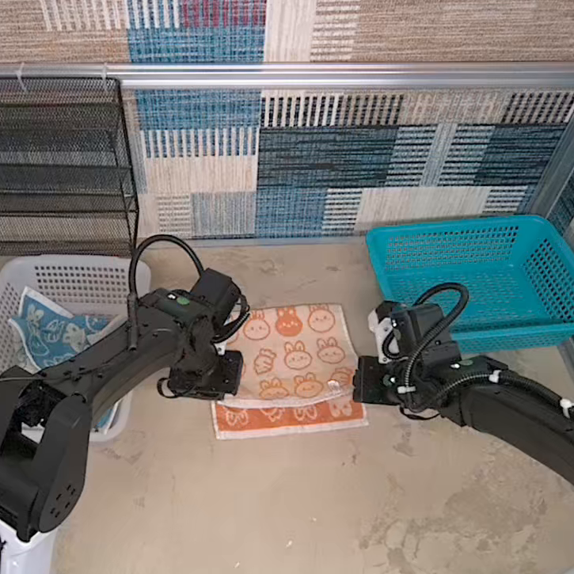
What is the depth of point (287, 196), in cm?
118.8
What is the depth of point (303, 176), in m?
1.158
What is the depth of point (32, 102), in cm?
101.1
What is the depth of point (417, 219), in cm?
123.5
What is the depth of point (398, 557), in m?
0.841
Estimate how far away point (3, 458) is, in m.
0.534
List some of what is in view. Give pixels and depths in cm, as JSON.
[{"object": "black wire shelf rack", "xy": [17, 165], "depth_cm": 112.3}]
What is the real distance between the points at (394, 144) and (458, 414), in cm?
60.7
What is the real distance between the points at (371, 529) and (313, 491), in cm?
10.4
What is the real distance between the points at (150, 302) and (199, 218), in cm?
56.1
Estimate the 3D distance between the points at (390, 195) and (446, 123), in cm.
17.6
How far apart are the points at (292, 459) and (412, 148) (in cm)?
61.0
